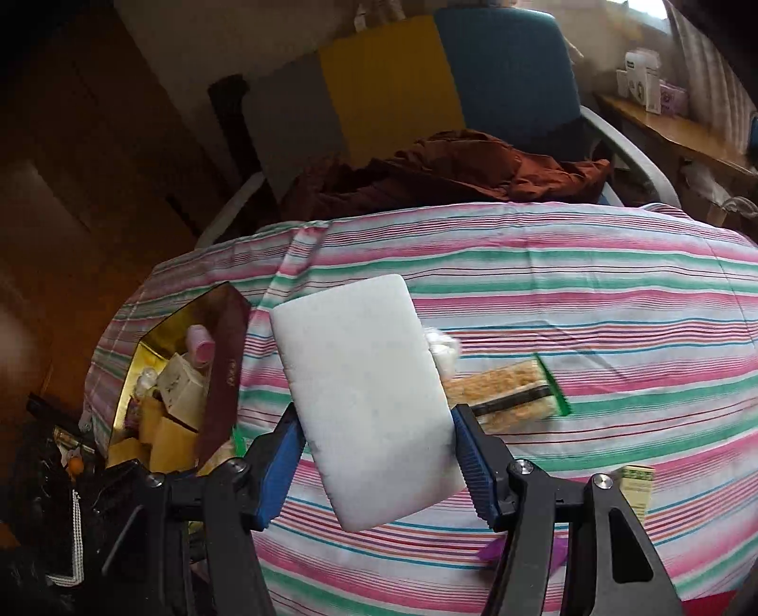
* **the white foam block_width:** 6.1 centimetres
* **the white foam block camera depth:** 11.9 centimetres
